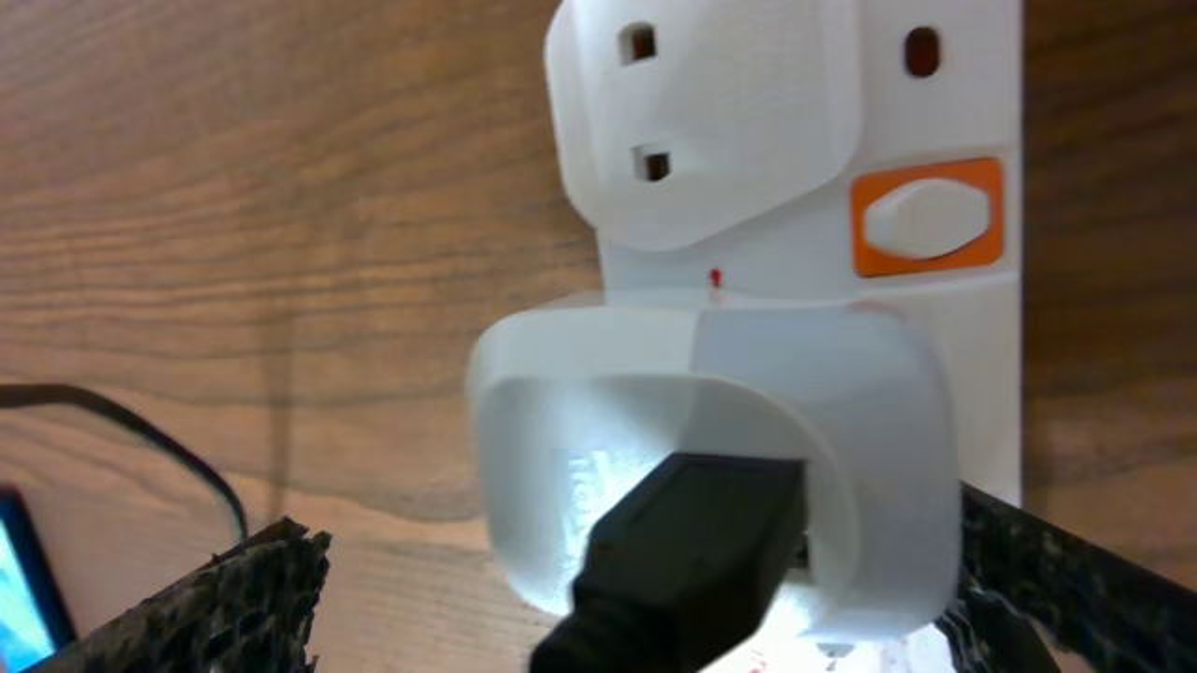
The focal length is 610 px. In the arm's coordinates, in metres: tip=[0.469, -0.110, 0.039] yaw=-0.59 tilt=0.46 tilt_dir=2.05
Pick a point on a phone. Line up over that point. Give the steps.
Phone: pixel (34, 623)
Spot straight below the gripper: (591, 556)
Gap right in the image ~ -0.324 m
Gap up in the image ~ -0.149 m
Image right, in the arm's axes = (cos(yaw), sin(yaw)) = (cos(-0.59), sin(-0.59)) = (0.831, -0.556)
Image up, in the arm's axes = (-sin(yaw), cos(yaw)) = (0.556, 0.831)
Move = gap right * image right + gap up * image up = -0.324 * (0.831, -0.556) + (-0.149) * (0.556, 0.831) = (-0.352, 0.056) m
Goal = tip + move = (0.469, -0.110) + (-0.352, 0.056) = (0.117, -0.054) m
Distance to move = sqrt((-0.352)**2 + 0.056**2) = 0.356 m
Lined up before moving (within 0.02 m)? 0.356 >= 0.02, so no
